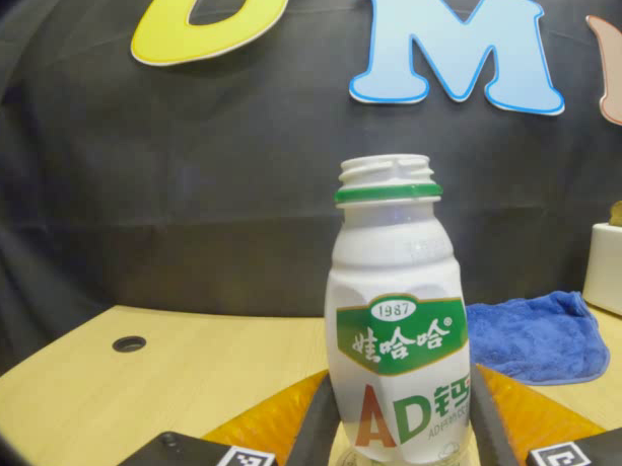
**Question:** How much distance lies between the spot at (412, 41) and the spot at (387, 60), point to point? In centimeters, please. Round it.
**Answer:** 6cm

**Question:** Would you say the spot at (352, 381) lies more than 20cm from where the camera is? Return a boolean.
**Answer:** False

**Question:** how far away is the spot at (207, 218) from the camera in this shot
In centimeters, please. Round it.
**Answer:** 45cm

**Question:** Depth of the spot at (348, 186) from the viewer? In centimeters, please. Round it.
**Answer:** 10cm

